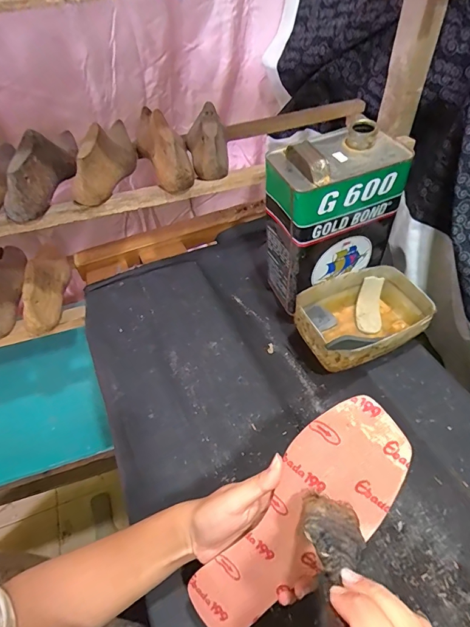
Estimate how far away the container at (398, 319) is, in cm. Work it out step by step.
Opposite edges: (303, 341), (422, 290)
Actual size ≈ 19.1 cm
Size in pixels = sqrt((422 - 303)^2 + (341 - 290)^2) = 129 px
Focal length ≈ 380 px
Distance = focal length * actual size / size in pixels = 380 * 19.1 / 129 = 56.3 cm
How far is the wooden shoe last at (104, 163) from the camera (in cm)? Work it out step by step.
Opposite edges: (96, 123), (96, 206)
Actual size ≈ 12.5 cm
Size in pixels = 206 - 123 = 83 px
Distance = focal length * actual size / size in pixels = 380 * 12.5 / 83 = 57.2 cm
